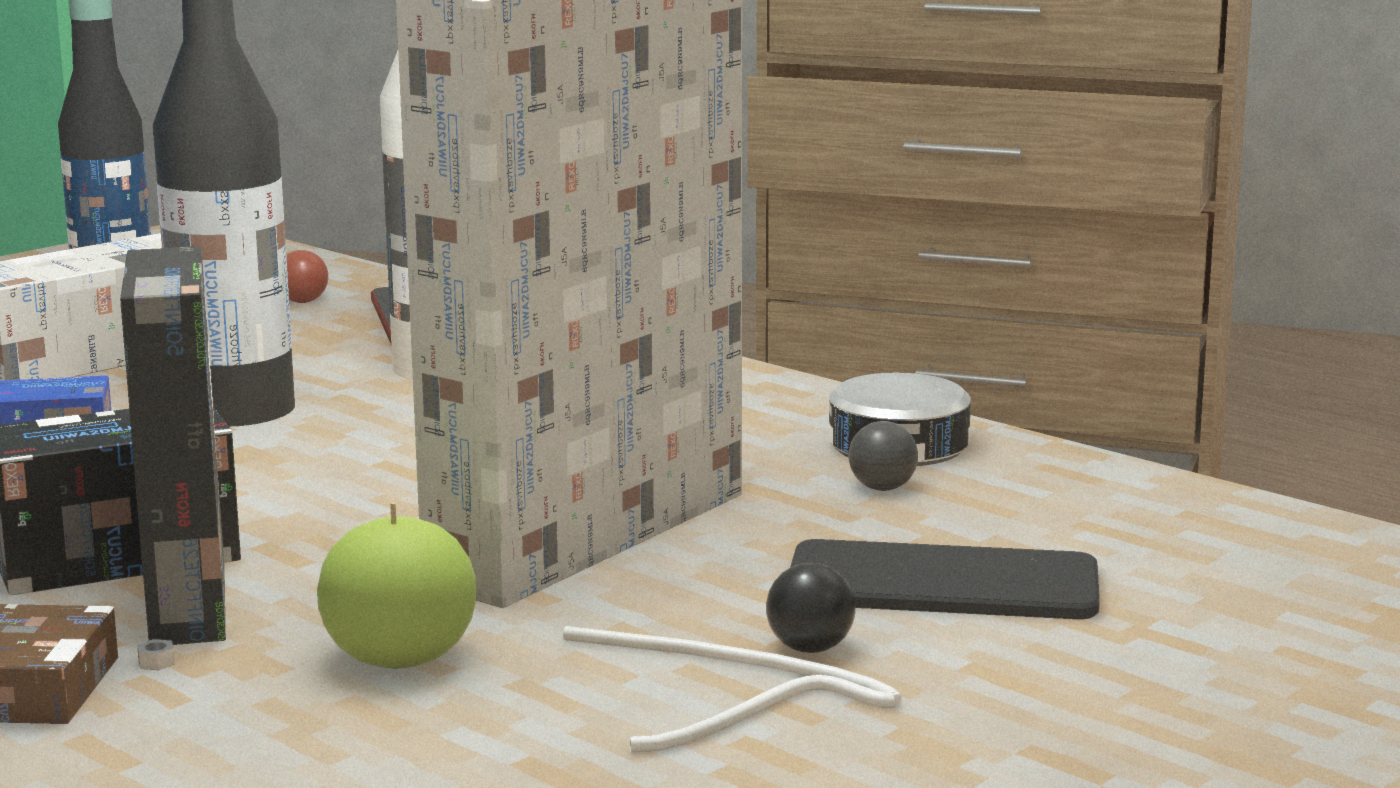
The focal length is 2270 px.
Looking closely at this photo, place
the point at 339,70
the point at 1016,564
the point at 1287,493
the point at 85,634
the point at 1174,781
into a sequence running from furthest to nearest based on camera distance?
1. the point at 339,70
2. the point at 1287,493
3. the point at 1016,564
4. the point at 85,634
5. the point at 1174,781

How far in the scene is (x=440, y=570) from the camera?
41.16 inches

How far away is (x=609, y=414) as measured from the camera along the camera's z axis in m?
1.183

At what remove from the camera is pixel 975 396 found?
296.2 centimetres

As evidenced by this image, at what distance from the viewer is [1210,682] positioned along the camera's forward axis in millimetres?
1052

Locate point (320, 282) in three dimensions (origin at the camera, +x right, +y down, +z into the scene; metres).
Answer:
(-0.283, -0.083, 1.696)

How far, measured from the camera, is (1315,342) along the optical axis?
12.984 ft

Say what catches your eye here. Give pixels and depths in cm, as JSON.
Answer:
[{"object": "can", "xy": [906, 407], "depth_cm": 134.0}, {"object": "box", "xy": [174, 444], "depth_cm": 106.9}]

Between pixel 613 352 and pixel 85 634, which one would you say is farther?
pixel 613 352

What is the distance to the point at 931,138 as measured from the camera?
109.81 inches

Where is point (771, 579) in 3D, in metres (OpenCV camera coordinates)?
(0.037, 0.096, 1.176)

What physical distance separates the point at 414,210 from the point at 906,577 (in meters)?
0.309

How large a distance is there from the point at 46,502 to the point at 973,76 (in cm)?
203.8

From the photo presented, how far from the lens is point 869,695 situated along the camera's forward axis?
3.370 feet

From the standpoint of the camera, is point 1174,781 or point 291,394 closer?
point 1174,781

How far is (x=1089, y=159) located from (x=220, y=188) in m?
1.560

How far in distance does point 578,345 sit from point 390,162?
1.251ft

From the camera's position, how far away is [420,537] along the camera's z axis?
105.2 cm
